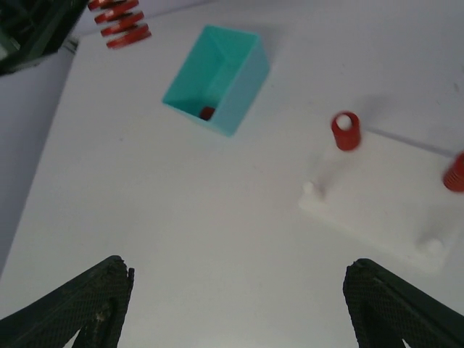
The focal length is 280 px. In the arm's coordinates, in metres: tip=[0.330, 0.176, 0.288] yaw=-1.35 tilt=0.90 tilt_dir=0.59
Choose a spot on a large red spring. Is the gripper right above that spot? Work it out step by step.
Large red spring: pixel (118, 14)
Going straight down, the gripper lands at: (332, 277)
Offset right in the image ≈ -0.086 m
Offset up in the image ≈ 0.166 m
Image right, in the arm's axes = (cos(yaw), sin(yaw)) = (cos(-1.35), sin(-1.35)) = (0.219, -0.976)
Image up, in the arm's axes = (-sin(yaw), cos(yaw)) = (0.976, 0.219)
Move = offset right × image right + offset up × image up = -0.086 × (0.219, -0.976) + 0.166 × (0.976, 0.219) = (0.143, 0.120) m
Target = tip + move = (0.330, 0.176) + (0.143, 0.120) = (0.473, 0.296) m
Length of the move = √(0.143² + 0.120²) = 0.187 m
Lined up (within 0.02 m)? 0.187 ≥ 0.02, so no
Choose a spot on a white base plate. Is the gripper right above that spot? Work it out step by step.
White base plate: pixel (380, 191)
Going straight down, the gripper lands at: (332, 277)
Offset right in the image ≈ 0.067 m
Offset up in the image ≈ 0.095 m
Image right, in the arm's axes = (cos(yaw), sin(yaw)) = (cos(-1.35), sin(-1.35)) = (0.219, -0.976)
Image up, in the arm's axes = (-sin(yaw), cos(yaw)) = (0.976, 0.219)
Move = offset right × image right + offset up × image up = 0.067 × (0.219, -0.976) + 0.095 × (0.976, 0.219) = (0.107, -0.045) m
Target = tip + move = (0.330, 0.176) + (0.107, -0.045) = (0.437, 0.131) m
Length of the move = √(0.107² + (-0.045)²) = 0.116 m
Lined up (within 0.02 m)? 0.116 ≥ 0.02, so no
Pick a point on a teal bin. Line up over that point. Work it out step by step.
Teal bin: pixel (216, 85)
Going straight down, the gripper lands at: (332, 277)
Offset right in the image ≈ -0.153 m
Offset up in the image ≈ 0.318 m
Image right, in the arm's axes = (cos(yaw), sin(yaw)) = (cos(-1.35), sin(-1.35)) = (0.219, -0.976)
Image up, in the arm's axes = (-sin(yaw), cos(yaw)) = (0.976, 0.219)
Move = offset right × image right + offset up × image up = -0.153 × (0.219, -0.976) + 0.318 × (0.976, 0.219) = (0.277, 0.219) m
Target = tip + move = (0.330, 0.176) + (0.277, 0.219) = (0.607, 0.395) m
Length of the move = √(0.277² + 0.219²) = 0.353 m
Lined up before moving (within 0.02 m)? 0.353 ≥ 0.02, so no
